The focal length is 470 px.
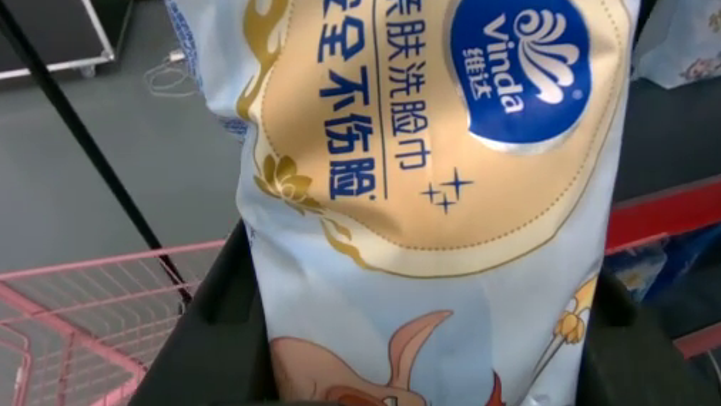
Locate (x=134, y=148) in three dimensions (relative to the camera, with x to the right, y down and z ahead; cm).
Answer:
(-91.6, -21.8, 190.9)

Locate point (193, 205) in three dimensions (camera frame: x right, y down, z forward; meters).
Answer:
(-0.603, 0.012, 1.697)

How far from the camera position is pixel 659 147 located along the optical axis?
1.507ft

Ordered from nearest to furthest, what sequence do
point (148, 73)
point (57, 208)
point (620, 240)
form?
point (620, 240) < point (57, 208) < point (148, 73)

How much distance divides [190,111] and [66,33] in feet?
2.183

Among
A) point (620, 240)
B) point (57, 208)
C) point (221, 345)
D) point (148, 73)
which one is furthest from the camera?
point (148, 73)

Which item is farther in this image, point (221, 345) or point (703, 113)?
point (703, 113)

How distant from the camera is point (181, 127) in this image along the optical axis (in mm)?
1995

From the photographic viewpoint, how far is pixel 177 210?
1683 millimetres

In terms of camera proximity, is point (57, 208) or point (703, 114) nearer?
point (703, 114)

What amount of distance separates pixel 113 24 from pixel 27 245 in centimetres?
122.9

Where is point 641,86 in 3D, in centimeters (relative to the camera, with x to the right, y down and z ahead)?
(32.3, -13.4, 53.6)

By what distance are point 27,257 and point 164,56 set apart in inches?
47.68

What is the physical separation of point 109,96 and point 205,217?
3.093 ft

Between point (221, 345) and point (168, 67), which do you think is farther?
point (168, 67)

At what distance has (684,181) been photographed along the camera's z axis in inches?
16.75

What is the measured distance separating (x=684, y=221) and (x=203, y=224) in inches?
58.31

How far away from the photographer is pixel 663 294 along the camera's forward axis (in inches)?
32.19

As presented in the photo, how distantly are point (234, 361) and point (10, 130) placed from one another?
8.008 ft

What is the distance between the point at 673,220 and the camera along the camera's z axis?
0.415 meters

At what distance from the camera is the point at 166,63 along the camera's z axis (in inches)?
91.02

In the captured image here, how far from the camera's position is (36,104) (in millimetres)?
2112

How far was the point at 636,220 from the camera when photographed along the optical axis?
0.404 metres
